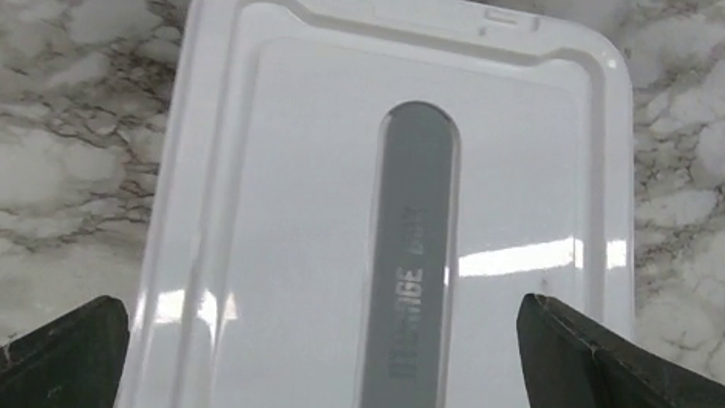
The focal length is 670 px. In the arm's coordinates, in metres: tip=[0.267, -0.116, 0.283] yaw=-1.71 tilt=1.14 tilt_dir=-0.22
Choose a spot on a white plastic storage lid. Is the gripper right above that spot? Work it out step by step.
White plastic storage lid: at (394, 183)
Going straight down, the gripper lands at: (281, 351)
Offset right in the image: about 0.046 m
Offset up in the image: about 0.072 m
Image right, in the arm's axes = (cos(yaw), sin(yaw)) = (cos(-1.71), sin(-1.71)) = (-0.139, -0.990)
Image up, in the arm's axes = (-sin(yaw), cos(yaw)) = (0.990, -0.139)
Move = offset right * image right + offset up * image up = 0.046 * (-0.139, -0.990) + 0.072 * (0.990, -0.139) = (0.065, -0.056) m
New position = tip + move = (0.267, -0.116) + (0.065, -0.056) = (0.332, -0.172) m
Length of the move = sqrt(0.065^2 + (-0.056)^2) = 0.086 m
Lined up (within 0.02 m)? 0.086 >= 0.02, so no
